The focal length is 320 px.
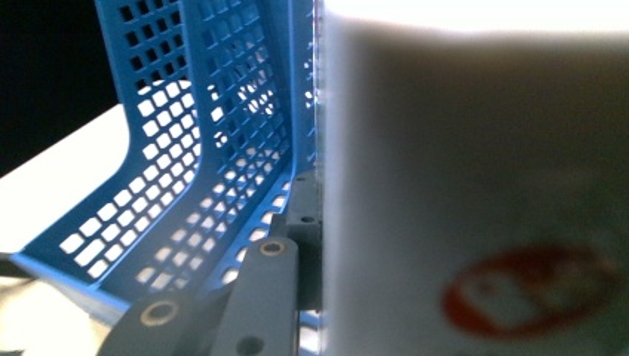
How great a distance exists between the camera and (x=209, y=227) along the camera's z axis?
0.939 feet

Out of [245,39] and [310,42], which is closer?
[310,42]

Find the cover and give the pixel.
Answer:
(475, 193)

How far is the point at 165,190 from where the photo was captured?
0.332 m

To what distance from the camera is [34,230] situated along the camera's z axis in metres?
0.375

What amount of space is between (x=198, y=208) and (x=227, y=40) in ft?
0.454

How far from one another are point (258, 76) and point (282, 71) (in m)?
0.028

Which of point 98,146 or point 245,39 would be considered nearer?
point 245,39

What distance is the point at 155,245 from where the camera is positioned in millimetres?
232

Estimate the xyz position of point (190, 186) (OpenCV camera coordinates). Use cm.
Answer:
(-9.6, 0.7, 25.0)

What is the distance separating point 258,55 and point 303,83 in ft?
0.377

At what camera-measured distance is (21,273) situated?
30.8cm

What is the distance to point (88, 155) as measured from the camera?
0.493 metres

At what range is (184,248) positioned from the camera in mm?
260

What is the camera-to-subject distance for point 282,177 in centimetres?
38.0

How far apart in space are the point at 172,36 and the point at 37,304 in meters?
0.279

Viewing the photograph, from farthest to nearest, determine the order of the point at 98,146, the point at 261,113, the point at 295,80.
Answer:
the point at 98,146
the point at 261,113
the point at 295,80

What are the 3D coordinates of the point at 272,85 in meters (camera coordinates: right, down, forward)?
(-0.043, -0.095, 0.333)
